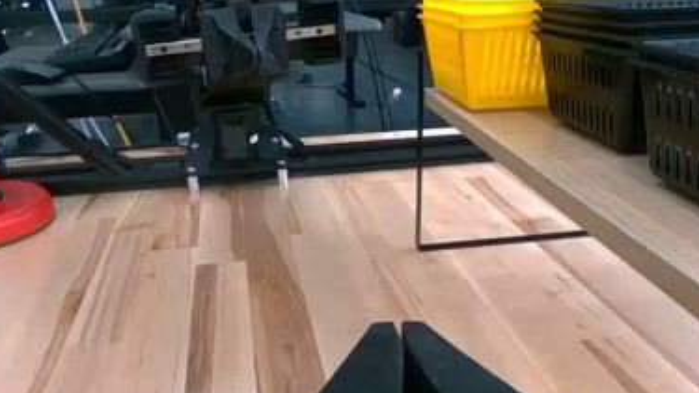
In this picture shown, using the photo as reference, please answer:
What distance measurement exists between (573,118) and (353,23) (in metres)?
0.291

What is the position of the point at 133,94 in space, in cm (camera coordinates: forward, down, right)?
(110.6, -18.3, -39.0)

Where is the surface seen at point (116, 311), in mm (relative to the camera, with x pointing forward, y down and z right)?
(464, 90, -181)

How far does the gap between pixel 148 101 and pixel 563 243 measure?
2.703 ft

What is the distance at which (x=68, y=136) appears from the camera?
707mm

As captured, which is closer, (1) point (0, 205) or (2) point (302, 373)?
(2) point (302, 373)

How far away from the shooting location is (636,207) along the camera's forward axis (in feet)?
0.822

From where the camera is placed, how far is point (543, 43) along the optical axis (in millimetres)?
379

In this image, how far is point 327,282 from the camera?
1.657ft

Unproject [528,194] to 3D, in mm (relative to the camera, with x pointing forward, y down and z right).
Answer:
(695, -1, 204)

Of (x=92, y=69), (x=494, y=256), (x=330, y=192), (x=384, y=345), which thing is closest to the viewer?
(x=384, y=345)

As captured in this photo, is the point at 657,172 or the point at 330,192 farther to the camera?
the point at 330,192

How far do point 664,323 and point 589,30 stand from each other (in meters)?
0.239

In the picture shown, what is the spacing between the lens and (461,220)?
24.68 inches

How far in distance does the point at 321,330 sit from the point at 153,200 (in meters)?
0.346

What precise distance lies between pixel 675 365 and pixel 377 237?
0.284 metres

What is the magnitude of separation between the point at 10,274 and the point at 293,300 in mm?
261

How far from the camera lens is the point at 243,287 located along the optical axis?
0.500 meters

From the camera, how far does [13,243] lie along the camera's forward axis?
59.1 cm

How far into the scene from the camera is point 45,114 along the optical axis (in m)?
0.696

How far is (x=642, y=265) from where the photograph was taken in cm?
21.6

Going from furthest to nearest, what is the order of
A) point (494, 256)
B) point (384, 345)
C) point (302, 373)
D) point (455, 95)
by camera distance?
point (494, 256)
point (455, 95)
point (302, 373)
point (384, 345)
